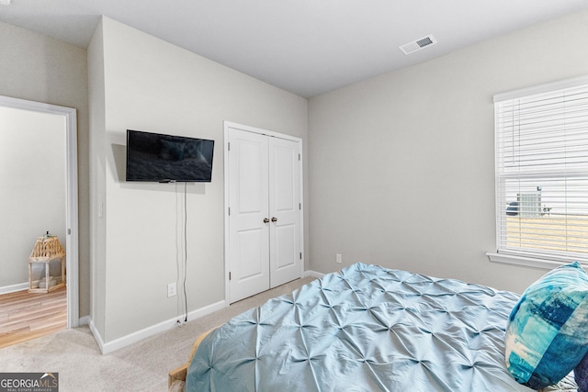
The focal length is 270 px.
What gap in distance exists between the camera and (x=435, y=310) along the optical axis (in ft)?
5.10

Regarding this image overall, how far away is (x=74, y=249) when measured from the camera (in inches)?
105

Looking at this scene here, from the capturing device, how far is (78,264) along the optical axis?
2.69m

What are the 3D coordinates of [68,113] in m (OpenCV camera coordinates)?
(-2.18, -0.80, 2.63)

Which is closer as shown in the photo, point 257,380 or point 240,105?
point 257,380

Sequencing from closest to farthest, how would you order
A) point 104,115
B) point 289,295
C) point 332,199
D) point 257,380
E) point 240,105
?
point 257,380, point 289,295, point 104,115, point 240,105, point 332,199

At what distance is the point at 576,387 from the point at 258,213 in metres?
2.98

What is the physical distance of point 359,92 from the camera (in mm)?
3623

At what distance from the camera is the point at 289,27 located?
2441mm

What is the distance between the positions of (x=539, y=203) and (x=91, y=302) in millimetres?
4353

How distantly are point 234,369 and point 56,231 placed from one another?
4.34 m

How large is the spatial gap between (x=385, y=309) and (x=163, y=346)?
6.31 feet

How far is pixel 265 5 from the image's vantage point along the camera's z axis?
2.16 m

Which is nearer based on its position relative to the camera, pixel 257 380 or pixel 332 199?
pixel 257 380

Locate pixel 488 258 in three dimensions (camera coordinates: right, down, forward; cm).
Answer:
(191, 61, 268)

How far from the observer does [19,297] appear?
11.2 feet

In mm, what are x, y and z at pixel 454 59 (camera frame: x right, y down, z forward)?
(1680, -1435, 2857)

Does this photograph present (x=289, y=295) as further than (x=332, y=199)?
No

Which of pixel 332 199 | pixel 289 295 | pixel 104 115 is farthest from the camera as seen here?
pixel 332 199

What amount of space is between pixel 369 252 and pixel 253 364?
8.82ft

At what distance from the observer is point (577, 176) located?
2.28 m

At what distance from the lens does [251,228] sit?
11.3 ft

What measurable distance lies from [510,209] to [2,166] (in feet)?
20.0
